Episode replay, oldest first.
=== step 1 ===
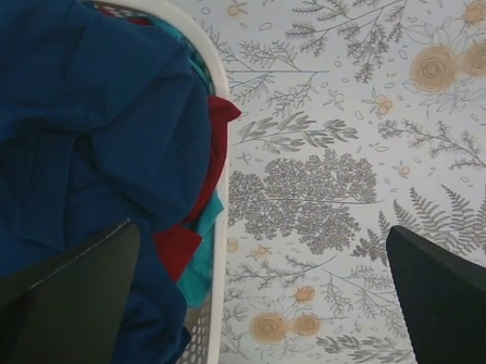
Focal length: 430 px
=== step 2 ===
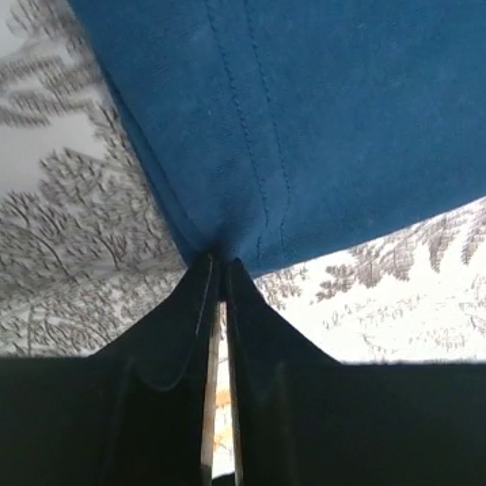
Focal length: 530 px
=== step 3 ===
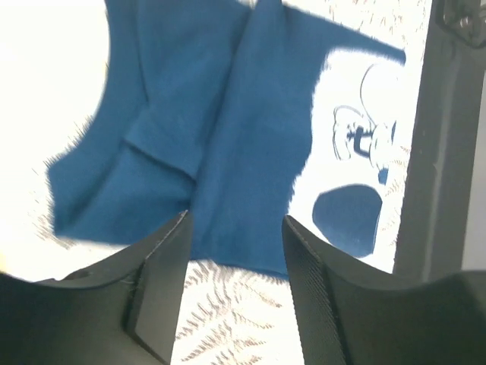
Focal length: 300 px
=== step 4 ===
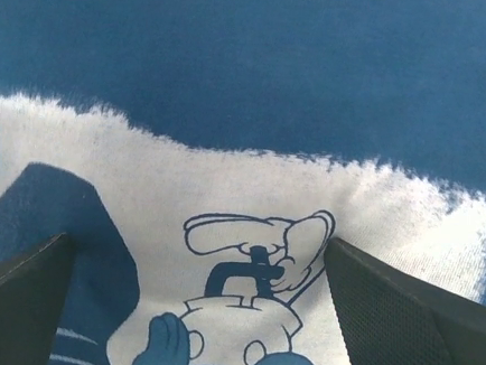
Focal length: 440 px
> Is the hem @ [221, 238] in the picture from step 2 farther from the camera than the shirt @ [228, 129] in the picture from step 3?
no
